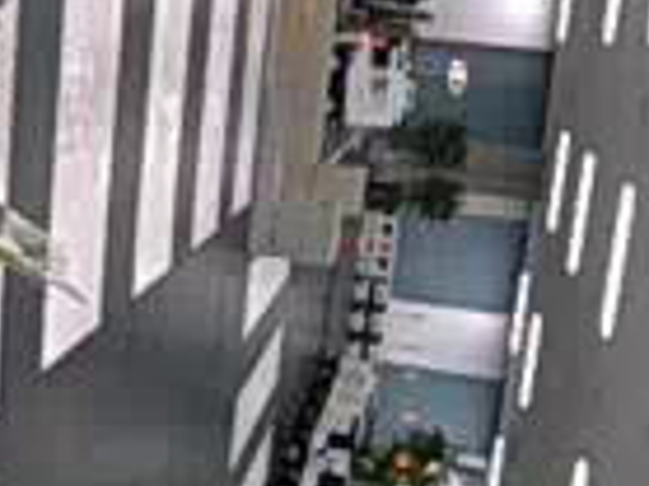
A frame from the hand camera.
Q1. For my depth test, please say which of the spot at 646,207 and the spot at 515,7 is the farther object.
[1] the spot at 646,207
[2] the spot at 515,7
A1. 2

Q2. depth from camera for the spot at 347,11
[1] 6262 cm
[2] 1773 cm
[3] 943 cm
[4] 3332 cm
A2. 3

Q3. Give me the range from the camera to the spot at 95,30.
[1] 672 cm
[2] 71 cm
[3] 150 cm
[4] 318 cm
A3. 4

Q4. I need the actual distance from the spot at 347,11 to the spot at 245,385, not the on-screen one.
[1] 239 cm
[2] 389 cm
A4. 2

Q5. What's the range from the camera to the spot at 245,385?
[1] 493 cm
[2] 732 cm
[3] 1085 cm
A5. 2

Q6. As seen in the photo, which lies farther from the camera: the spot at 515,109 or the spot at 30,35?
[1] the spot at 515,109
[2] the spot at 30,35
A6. 1

